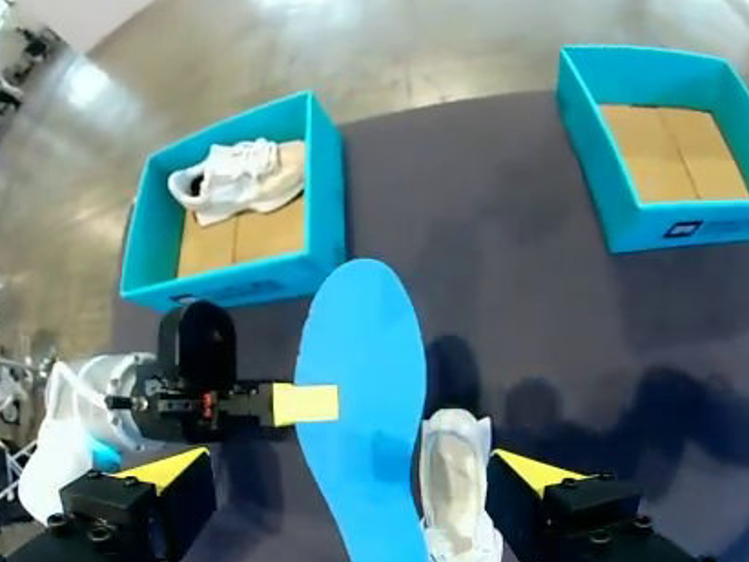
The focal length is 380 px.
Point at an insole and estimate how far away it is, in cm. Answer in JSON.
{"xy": [359, 347], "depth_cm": 24.3}
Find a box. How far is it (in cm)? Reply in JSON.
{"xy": [600, 77], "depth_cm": 44.6}
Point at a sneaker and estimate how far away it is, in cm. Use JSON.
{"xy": [259, 174], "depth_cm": 60.2}
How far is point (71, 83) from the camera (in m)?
3.404
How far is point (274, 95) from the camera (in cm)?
187.8
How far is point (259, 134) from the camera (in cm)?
60.4
